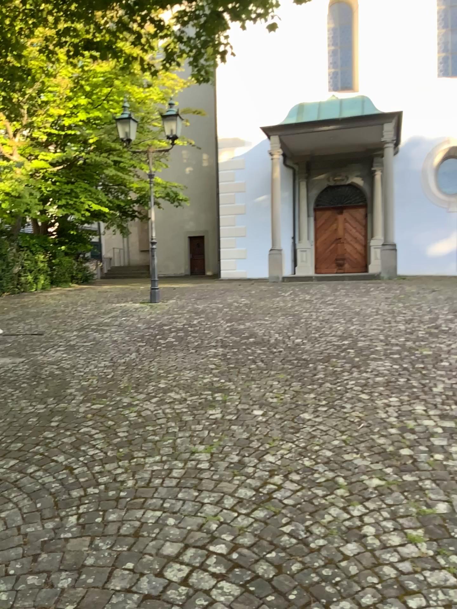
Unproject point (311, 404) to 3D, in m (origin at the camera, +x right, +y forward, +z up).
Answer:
(0.60, 3.62, -0.76)

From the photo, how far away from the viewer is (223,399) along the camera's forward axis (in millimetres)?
3846

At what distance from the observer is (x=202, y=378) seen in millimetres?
4477

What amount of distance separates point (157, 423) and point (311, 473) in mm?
1235

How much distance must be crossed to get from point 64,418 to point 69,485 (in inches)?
41.8

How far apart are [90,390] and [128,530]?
223 centimetres

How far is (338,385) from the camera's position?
403 centimetres

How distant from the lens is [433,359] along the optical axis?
448 cm

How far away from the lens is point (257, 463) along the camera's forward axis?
271 cm

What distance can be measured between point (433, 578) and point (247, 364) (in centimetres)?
321

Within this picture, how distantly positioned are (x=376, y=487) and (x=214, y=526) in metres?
0.81

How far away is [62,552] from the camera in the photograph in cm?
203

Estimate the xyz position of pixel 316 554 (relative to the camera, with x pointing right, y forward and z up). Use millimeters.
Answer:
(338, 1920, -975)

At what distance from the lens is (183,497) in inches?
94.6

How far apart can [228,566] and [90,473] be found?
1102mm

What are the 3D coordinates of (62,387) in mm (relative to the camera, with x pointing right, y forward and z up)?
(-1432, 4367, -778)

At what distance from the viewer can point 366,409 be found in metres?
3.44

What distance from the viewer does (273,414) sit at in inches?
137
